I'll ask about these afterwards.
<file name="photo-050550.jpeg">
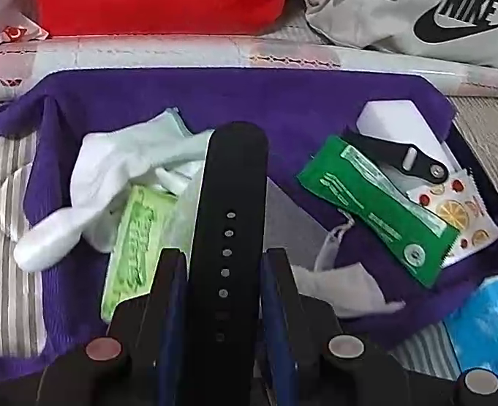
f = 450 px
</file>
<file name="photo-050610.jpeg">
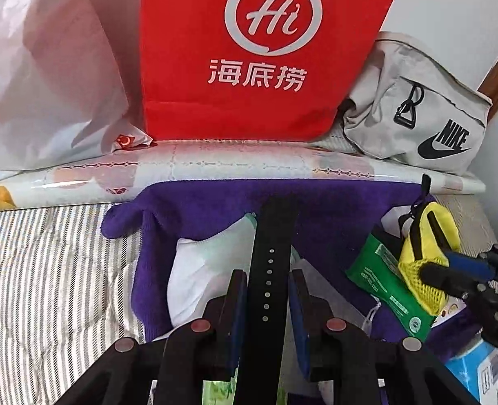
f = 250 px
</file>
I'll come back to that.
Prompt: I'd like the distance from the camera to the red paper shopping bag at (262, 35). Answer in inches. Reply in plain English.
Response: The red paper shopping bag at (262, 35) sits 7.3 in from the camera.

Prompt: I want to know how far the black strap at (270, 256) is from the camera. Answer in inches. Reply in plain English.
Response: The picture puts the black strap at (270, 256) at a depth of 5.1 in.

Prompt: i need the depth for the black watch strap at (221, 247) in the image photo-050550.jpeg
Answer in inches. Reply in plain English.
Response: The depth at the black watch strap at (221, 247) in the image photo-050550.jpeg is 5.1 in.

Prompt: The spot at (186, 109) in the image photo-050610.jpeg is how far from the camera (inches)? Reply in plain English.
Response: The spot at (186, 109) in the image photo-050610.jpeg sits 9.6 in from the camera.

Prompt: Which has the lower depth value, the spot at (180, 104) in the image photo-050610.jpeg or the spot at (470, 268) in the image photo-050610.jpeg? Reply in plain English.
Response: Of the spot at (180, 104) in the image photo-050610.jpeg and the spot at (470, 268) in the image photo-050610.jpeg, the shallower in depth is the spot at (470, 268) in the image photo-050610.jpeg.

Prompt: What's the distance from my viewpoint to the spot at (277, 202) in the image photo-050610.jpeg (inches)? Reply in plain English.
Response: The spot at (277, 202) in the image photo-050610.jpeg lies at roughly 5.9 in from the camera.

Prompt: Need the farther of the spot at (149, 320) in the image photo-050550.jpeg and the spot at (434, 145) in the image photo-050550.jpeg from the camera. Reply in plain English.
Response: Between the spot at (149, 320) in the image photo-050550.jpeg and the spot at (434, 145) in the image photo-050550.jpeg, the object deeper in the scene is the spot at (434, 145) in the image photo-050550.jpeg.

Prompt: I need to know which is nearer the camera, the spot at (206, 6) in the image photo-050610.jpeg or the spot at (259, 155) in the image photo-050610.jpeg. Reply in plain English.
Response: Weighing the spot at (206, 6) in the image photo-050610.jpeg against the spot at (259, 155) in the image photo-050610.jpeg for camera distance, the nearer is the spot at (206, 6) in the image photo-050610.jpeg.

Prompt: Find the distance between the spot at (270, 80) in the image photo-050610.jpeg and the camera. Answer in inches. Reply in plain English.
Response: The spot at (270, 80) in the image photo-050610.jpeg sits 9.0 in from the camera.

